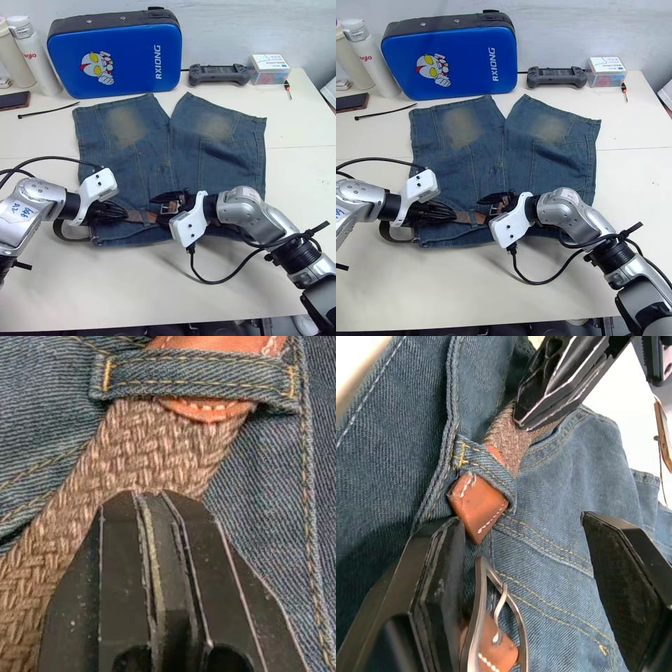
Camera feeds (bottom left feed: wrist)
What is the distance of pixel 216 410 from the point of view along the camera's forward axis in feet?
0.351

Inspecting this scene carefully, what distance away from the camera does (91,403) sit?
111 mm

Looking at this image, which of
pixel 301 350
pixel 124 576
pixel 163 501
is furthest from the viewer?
pixel 301 350

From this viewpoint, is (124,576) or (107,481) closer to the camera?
(124,576)

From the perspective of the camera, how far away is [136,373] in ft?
0.354

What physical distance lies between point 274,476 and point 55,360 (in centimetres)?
6.0

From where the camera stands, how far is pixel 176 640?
6.2 centimetres

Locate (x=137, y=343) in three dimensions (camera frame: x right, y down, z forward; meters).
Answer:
(-0.008, -0.043, 0.118)

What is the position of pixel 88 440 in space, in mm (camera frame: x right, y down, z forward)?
(-20, -16, 110)

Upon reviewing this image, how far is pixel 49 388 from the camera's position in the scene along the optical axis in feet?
0.344

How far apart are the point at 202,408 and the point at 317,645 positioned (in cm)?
5.7

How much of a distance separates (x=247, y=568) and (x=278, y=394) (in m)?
0.056

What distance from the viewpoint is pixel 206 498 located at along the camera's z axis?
0.358 feet

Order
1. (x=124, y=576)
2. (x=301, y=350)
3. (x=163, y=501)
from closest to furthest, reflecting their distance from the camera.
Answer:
1. (x=124, y=576)
2. (x=163, y=501)
3. (x=301, y=350)

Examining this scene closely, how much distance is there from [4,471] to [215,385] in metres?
0.053

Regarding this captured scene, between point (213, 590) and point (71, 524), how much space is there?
0.042 metres

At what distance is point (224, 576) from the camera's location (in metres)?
0.066

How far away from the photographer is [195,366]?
0.107 meters

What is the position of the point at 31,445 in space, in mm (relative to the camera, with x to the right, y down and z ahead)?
(-32, -14, 103)

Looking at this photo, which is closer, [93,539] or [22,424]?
[93,539]

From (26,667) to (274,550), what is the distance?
5.8 centimetres

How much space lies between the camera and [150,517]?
8.0 centimetres

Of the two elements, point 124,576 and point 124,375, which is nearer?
point 124,576
